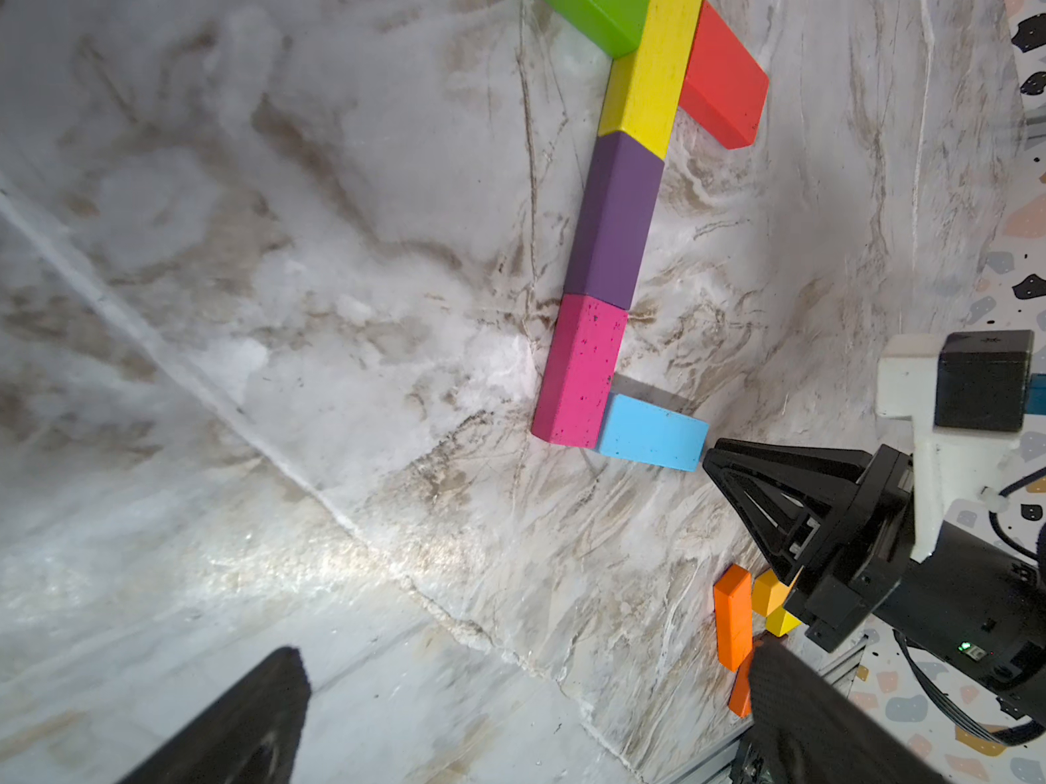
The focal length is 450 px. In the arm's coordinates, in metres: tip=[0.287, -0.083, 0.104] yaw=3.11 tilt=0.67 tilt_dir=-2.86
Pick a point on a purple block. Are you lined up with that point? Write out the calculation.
Purple block: at (626, 170)
Spot straight below the gripper: (378, 501)
Error right in the picture ≈ 0.105 m
Error up in the picture ≈ 0.114 m
Picture right, in the arm's axes = (cos(yaw), sin(yaw)) = (cos(3.11), sin(3.11)) = (-1.000, 0.032)
Picture up, in the arm's axes = (-sin(yaw), cos(yaw)) = (-0.032, -1.000)
Move = error right · picture right + error up · picture up = 0.105 · (-1.000, 0.032) + 0.114 · (-0.032, -1.000) = (-0.109, -0.111) m
New position = tip + move = (0.287, -0.083) + (-0.109, -0.111) = (0.178, -0.194) m
Distance to move = √((-0.109)² + (-0.111)²) = 0.156 m
Lined up (within 0.02 m)? 0.156 ≥ 0.02, so no
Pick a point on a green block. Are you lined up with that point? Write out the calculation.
Green block: at (622, 37)
Spot straight below the gripper: (378, 501)
Error right in the picture ≈ 0.101 m
Error up in the picture ≈ 0.156 m
Picture right, in the arm's axes = (cos(yaw), sin(yaw)) = (cos(3.11), sin(3.11)) = (-1.000, 0.032)
Picture up, in the arm's axes = (-sin(yaw), cos(yaw)) = (-0.032, -1.000)
Move = error right · picture right + error up · picture up = 0.101 · (-1.000, 0.032) + 0.156 · (-0.032, -1.000) = (-0.106, -0.153) m
New position = tip + move = (0.287, -0.083) + (-0.106, -0.153) = (0.181, -0.236) m
Distance to move = √((-0.106)² + (-0.153)²) = 0.186 m
Lined up (within 0.02 m)? 0.186 ≥ 0.02, so no
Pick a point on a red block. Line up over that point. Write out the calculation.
Red block: at (728, 84)
Spot straight below the gripper: (378, 501)
Error right in the picture ≈ 0.168 m
Error up in the picture ≈ 0.154 m
Picture right, in the arm's axes = (cos(yaw), sin(yaw)) = (cos(3.11), sin(3.11)) = (-1.000, 0.032)
Picture up, in the arm's axes = (-sin(yaw), cos(yaw)) = (-0.032, -1.000)
Move = error right · picture right + error up · picture up = 0.168 · (-1.000, 0.032) + 0.154 · (-0.032, -1.000) = (-0.173, -0.149) m
New position = tip + move = (0.287, -0.083) + (-0.173, -0.149) = (0.114, -0.232) m
Distance to move = √((-0.173)² + (-0.149)²) = 0.228 m
Lined up to begin with (within 0.02 m)? 0.228 ≥ 0.02, so no
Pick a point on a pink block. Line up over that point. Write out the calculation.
Pink block: at (577, 371)
Spot straight below the gripper: (378, 501)
Error right in the picture ≈ 0.083 m
Error up in the picture ≈ 0.039 m
Picture right, in the arm's axes = (cos(yaw), sin(yaw)) = (cos(3.11), sin(3.11)) = (-1.000, 0.032)
Picture up, in the arm's axes = (-sin(yaw), cos(yaw)) = (-0.032, -1.000)
Move = error right · picture right + error up · picture up = 0.083 · (-1.000, 0.032) + 0.039 · (-0.032, -1.000) = (-0.084, -0.036) m
New position = tip + move = (0.287, -0.083) + (-0.084, -0.036) = (0.203, -0.119) m
Distance to move = √((-0.084)² + (-0.036)²) = 0.091 m
Lined up to begin with (within 0.02 m)? 0.091 ≥ 0.02, so no
